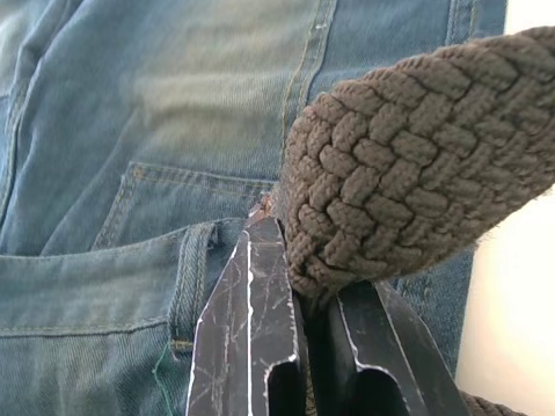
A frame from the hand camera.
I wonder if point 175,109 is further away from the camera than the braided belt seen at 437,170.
yep
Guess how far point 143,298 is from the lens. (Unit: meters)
0.192 m
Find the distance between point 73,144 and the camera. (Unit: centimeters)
25.5 cm
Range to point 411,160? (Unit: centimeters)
6.4 cm
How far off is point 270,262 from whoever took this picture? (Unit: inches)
2.8 in
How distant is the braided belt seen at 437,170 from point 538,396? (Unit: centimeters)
10.6 cm
